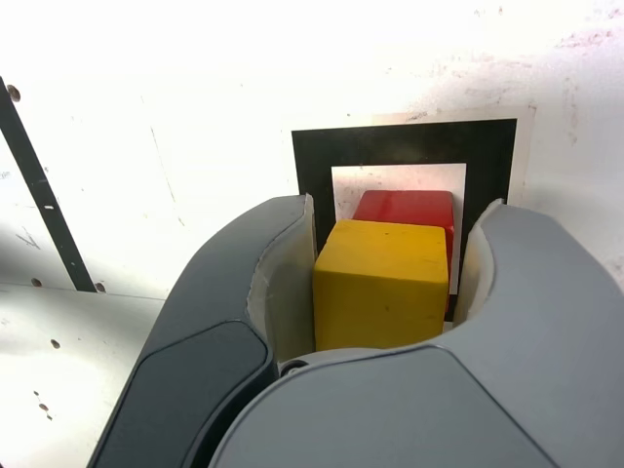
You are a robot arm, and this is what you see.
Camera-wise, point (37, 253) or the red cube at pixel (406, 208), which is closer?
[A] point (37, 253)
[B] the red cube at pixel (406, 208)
B
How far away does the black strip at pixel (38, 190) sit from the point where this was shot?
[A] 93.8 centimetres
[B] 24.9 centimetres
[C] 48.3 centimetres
B
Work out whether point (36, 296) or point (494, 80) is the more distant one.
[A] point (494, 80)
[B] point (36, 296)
B
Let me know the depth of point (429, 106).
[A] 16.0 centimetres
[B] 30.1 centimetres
A
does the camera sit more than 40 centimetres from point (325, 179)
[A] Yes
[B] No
B
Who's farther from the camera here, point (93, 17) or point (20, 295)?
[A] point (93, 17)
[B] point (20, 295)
B
